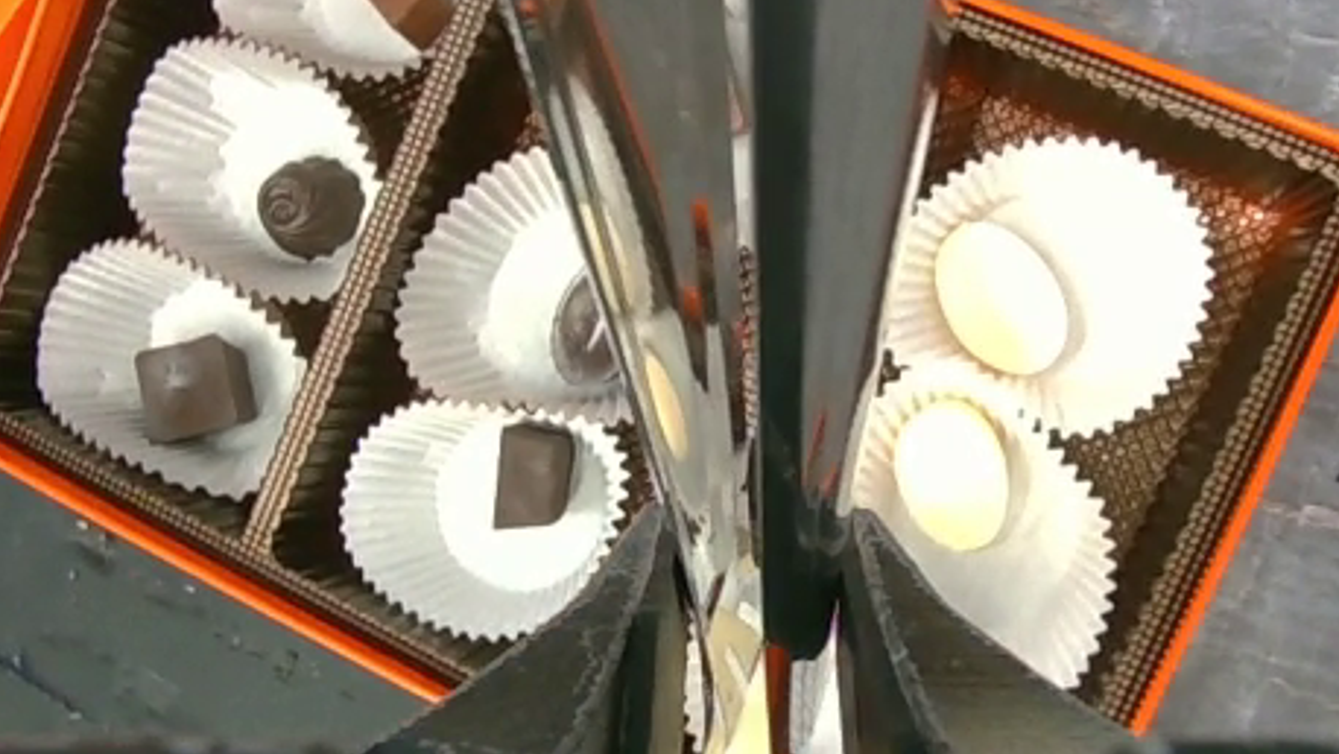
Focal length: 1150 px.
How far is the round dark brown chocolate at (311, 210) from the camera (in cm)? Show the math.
Actual span ≈ 2.8 cm
Endpoints: (311, 159), (311, 258)
Span in pixels = 258 − 159 = 99 px
Depth = focal length × actual span / span in pixels = 1150 × 2.8 / 99 = 32.5 cm
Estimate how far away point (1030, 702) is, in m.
0.09
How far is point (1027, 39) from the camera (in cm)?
25.2
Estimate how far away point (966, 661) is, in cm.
9.5
